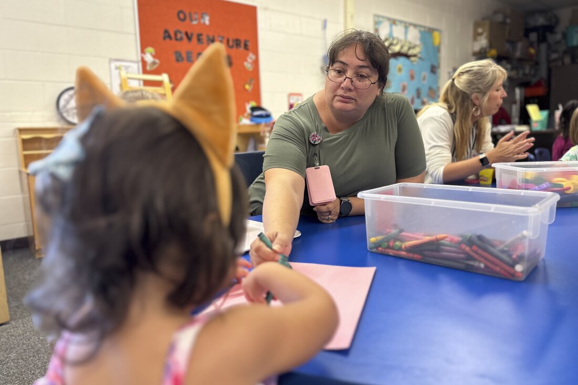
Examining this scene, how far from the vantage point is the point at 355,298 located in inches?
27.9

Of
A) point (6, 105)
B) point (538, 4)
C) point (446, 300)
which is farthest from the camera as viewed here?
point (538, 4)

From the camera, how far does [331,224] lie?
1.27 meters

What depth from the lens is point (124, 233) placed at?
0.41 metres

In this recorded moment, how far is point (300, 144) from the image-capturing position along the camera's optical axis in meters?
1.36

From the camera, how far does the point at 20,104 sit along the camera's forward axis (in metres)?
2.85

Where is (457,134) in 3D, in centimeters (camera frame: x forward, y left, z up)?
(214, -86, 29)

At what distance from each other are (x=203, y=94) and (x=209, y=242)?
0.16 m

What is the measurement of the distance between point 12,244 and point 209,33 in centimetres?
226

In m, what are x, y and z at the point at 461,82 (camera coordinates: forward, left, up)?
(2.16, -0.88, 0.56)

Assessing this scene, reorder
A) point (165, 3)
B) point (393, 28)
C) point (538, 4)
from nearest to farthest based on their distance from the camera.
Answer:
point (165, 3), point (393, 28), point (538, 4)

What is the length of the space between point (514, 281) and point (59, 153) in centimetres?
74

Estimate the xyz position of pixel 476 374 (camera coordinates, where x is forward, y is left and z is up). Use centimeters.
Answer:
(50, -22, -22)

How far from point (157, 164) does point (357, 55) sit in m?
1.11

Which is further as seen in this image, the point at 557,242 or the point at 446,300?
the point at 557,242

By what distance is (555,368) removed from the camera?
0.50m

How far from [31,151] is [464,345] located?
121 inches

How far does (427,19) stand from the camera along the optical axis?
563 centimetres

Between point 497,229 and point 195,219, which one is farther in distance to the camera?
point 497,229

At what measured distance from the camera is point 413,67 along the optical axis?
543 cm

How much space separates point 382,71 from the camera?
4.69 ft

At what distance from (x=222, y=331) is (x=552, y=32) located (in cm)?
853

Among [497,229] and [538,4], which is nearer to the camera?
[497,229]
